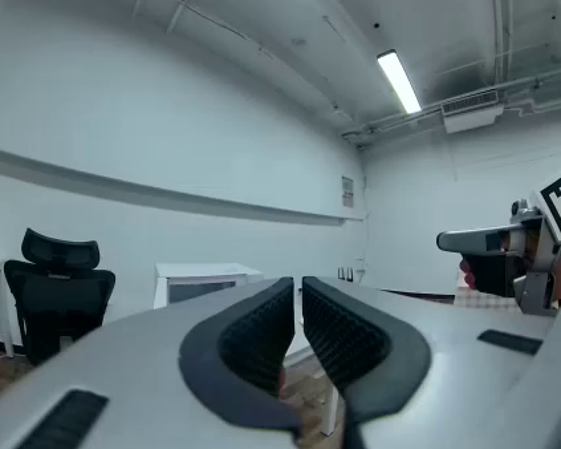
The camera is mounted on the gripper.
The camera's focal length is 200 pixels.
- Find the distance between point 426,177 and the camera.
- 2980 millimeters
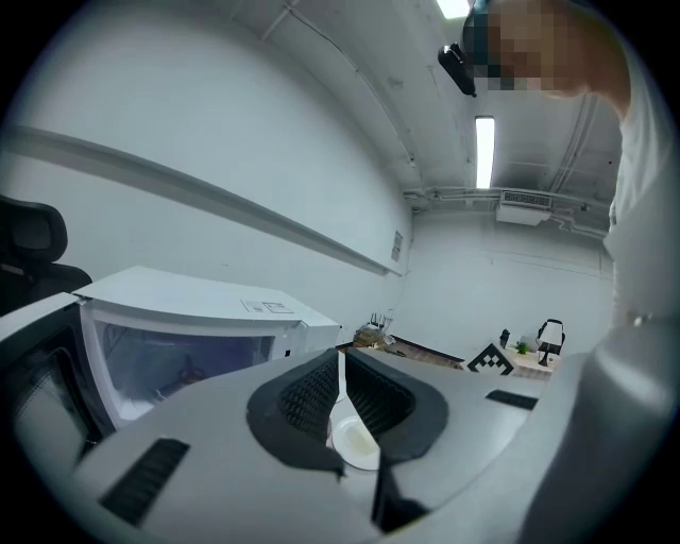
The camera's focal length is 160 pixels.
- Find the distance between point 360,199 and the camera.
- 1907 millimeters
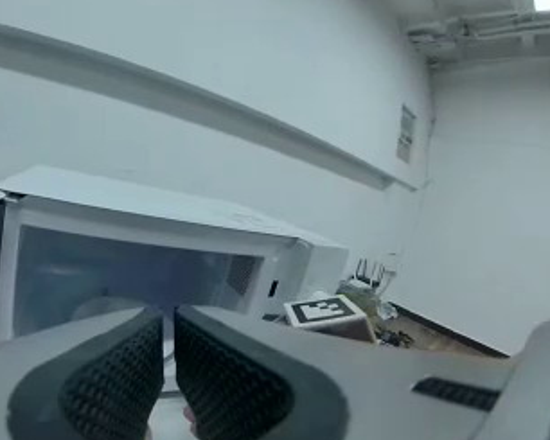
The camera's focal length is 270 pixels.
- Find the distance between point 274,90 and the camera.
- 1515 millimeters
